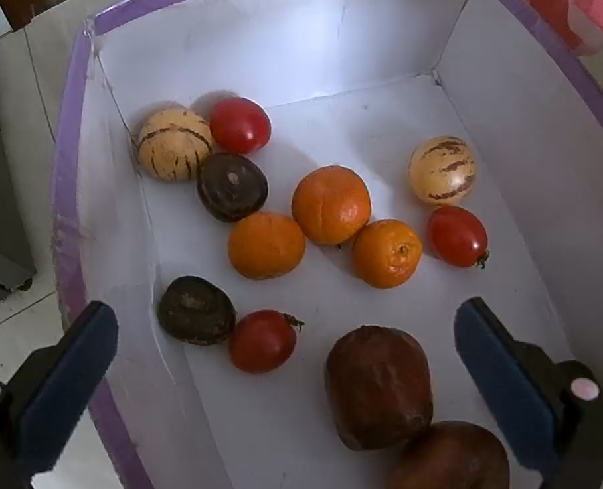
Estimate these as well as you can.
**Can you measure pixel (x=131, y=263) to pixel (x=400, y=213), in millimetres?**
167

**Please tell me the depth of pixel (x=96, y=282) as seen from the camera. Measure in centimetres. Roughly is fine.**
14

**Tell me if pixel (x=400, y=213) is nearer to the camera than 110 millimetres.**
No.

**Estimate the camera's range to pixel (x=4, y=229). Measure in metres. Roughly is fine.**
0.59

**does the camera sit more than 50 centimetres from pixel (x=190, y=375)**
No.

